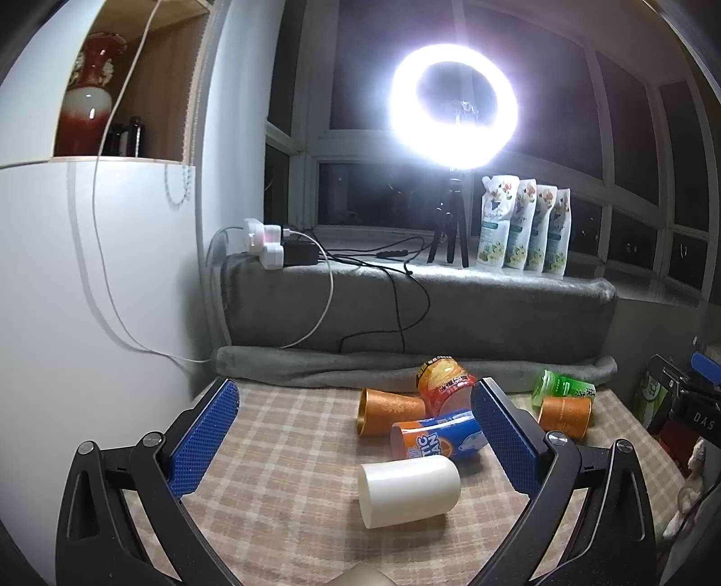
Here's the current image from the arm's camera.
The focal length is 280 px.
Input: Distance of the tripod @ (453, 117) from the lens?
Output: 0.443 m.
Input: Estimate how far from the lens the padded ledge @ (415, 307) is.
Output: 0.450 m.
Input: Relative to the camera, is the white cup @ (408, 489) farther off than the power strip @ (271, 244)? Return a boolean.
Output: False
Input: What's the depth of the orange cup @ (390, 410) in this frame?
Output: 0.331 m.
Input: distance from camera to the blue-orange cup @ (437, 440)?
Output: 0.279 m.
